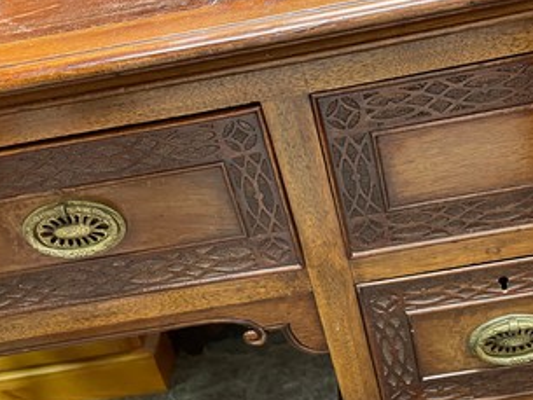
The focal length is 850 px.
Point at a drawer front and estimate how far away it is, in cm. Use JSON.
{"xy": [495, 144], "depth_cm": 73.8}
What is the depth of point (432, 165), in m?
0.746
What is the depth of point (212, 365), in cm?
141.1
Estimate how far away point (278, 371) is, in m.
1.372
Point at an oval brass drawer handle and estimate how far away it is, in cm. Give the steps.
Position in the image: (74, 229)
Edge pixels: (23, 231), (124, 227)
Apparent size = √((124 − 23)² + (231 − 227)²) = 101 px
Real size ≈ 9.2 cm
Distance from the camera = focal length × real size ÷ apparent size = 850 × 9.2 ÷ 101 = 77.4 cm
